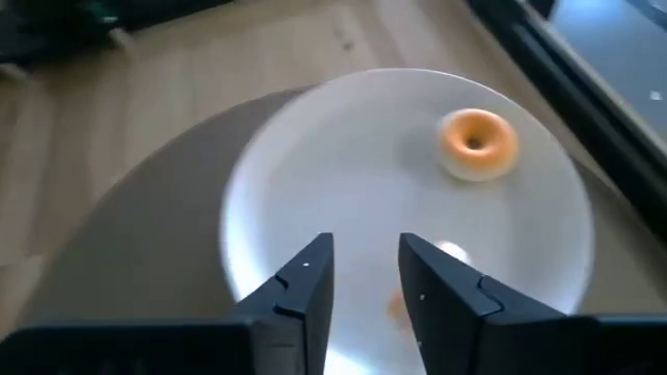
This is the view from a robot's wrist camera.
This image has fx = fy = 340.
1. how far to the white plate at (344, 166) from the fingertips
The distance from the fingertips to the white plate at (344, 166) is 12.1 cm.
